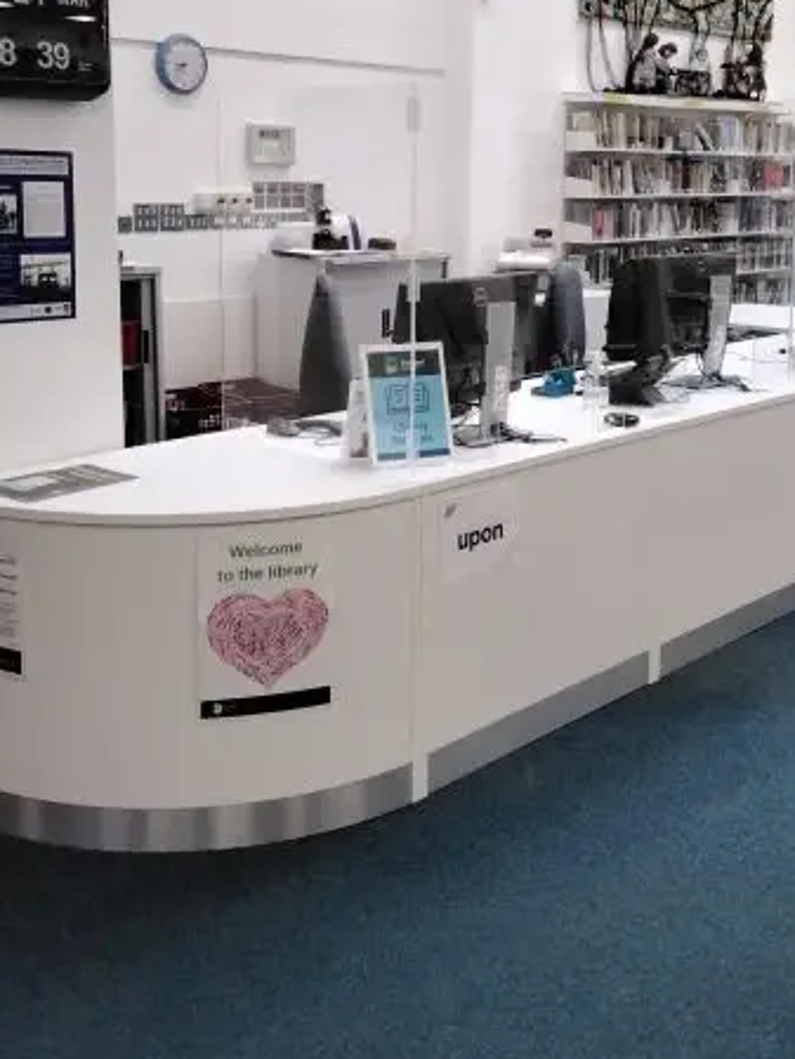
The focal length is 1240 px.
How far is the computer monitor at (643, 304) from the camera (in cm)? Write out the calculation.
Endpoints: (640, 258), (640, 365)
Real size ≈ 35.5 cm
Apparent size = 365 − 258 = 107 px
Depth = focal length × real size ÷ apparent size = 1240 × 35.5 ÷ 107 = 411.4 cm
